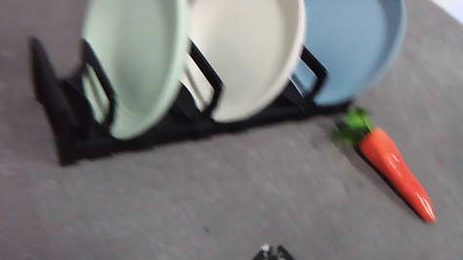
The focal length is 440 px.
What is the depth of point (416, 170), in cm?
61.3
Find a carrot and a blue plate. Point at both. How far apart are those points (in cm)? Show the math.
Carrot: pixel (376, 145), depth ~ 57.1 cm
Blue plate: pixel (356, 11), depth ~ 61.3 cm
Difference in the image plane ~ 18.8 cm
Depth difference = 61.3 - 57.1 = 4.2 cm
Distance = sqrt(difference in the image plane**2 + depth difference**2) = sqrt(18.8**2 + 4.2**2) = 19.3 cm
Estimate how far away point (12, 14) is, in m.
0.608
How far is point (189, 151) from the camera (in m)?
0.519
